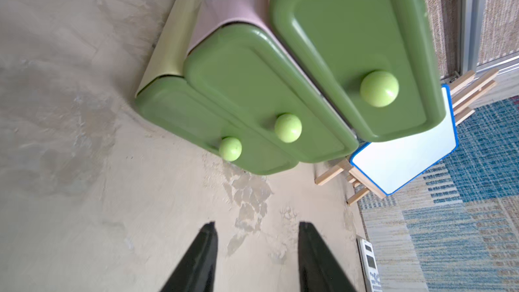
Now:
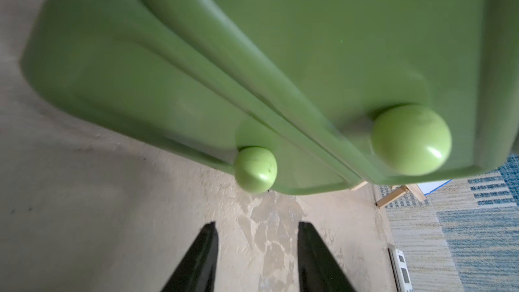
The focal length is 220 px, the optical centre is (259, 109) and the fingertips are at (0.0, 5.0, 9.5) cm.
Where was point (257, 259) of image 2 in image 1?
[235, 209]
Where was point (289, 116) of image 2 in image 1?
[246, 123]
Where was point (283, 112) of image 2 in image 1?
[243, 121]
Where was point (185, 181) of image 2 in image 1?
[194, 157]
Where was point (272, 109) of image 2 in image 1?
[238, 119]
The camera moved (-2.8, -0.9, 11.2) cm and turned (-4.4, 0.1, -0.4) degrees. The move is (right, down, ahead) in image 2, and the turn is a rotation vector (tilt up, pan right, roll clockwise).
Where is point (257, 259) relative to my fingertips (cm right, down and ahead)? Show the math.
Same point in image 1: (235, 209)
Lens distortion: small
With the camera's turn undone = (235, 209) rotated by (4.4, -0.1, 0.4) degrees = (235, 189)
Parallax in y = 189 - 259 = -70 px
Pixels from centre = 189 - 109 = 80 px
Depth = (focal length × move down - pixels from centre × move ahead) / parallax = (220 × (-0.9) - 80 × 11.2) / (-70) = (-198 - 896) / (-70) = -1094 / (-70) = 15.6 cm
Right of the camera ≈ -0.1 cm
Down from the camera ≈ 10.0 cm
Offset = (right, down, depth) - fingertips = (-0.1, 10.0, 15.6) - (0.0, 5.0, 9.5) = (-0.1, 5.0, 6.1) cm
Between the fingers? no
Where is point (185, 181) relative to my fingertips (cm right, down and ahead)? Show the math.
Same point in image 1: (194, 157)
Lens distortion: small
With the camera's turn undone = (194, 157) rotated by (4.4, -0.1, 0.4) degrees = (194, 139)
Parallax in y = 139 - 181 = -42 px
Pixels from centre = 139 - 109 = 30 px
Depth = (focal length × move down - pixels from centre × move ahead) / parallax = (220 × (-0.9) - 30 × 11.2) / (-42) = (-198 - 336) / (-42) = -534 / (-42) = 12.7 cm
Right of the camera ≈ -4.3 cm
Down from the camera ≈ 3.9 cm
Offset = (right, down, depth) - fingertips = (-4.3, 3.9, 12.7) - (0.0, 5.0, 9.5) = (-4.3, -1.1, 3.2) cm
Between the fingers? no
